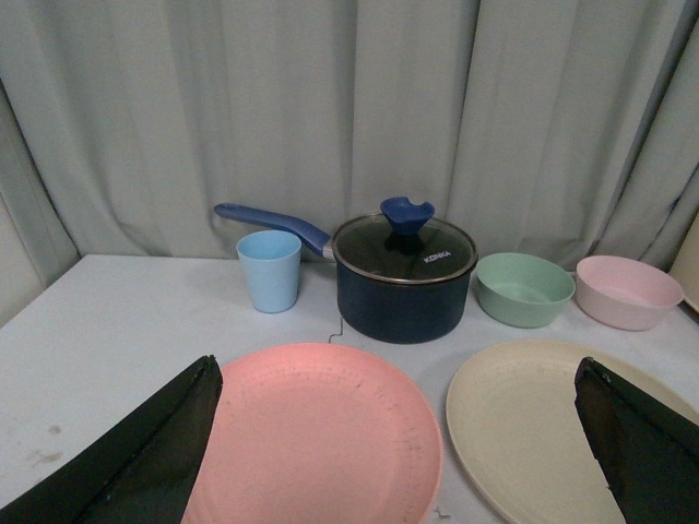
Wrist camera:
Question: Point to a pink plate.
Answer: (x=318, y=438)

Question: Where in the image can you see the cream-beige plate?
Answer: (x=524, y=427)

